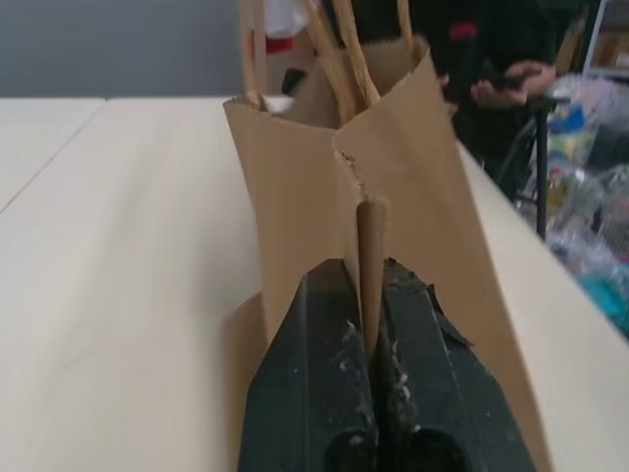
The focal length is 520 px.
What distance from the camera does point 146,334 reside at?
0.29 metres

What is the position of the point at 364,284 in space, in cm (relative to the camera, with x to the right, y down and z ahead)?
(0.7, 0.7, 7.5)

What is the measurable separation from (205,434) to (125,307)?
10.8cm

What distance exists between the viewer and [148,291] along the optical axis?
32.4 cm

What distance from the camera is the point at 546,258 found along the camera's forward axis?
0.38 m

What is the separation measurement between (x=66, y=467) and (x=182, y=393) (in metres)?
0.06

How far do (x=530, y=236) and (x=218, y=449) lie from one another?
290 mm

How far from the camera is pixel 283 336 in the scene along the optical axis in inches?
2.75

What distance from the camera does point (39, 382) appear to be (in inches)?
10.25

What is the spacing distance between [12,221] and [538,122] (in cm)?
88.0

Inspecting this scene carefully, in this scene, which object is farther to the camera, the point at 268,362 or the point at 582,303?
the point at 582,303

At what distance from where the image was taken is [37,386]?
259mm

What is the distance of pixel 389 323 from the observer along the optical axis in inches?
2.72

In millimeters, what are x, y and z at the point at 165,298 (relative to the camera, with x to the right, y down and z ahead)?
(-92, 39, 318)

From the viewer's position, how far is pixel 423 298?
0.07 m

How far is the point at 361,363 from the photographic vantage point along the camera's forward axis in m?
0.06

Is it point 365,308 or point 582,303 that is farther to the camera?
point 582,303

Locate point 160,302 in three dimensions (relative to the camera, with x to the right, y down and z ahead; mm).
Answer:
(-95, 41, 316)

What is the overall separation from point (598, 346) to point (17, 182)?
47.9cm
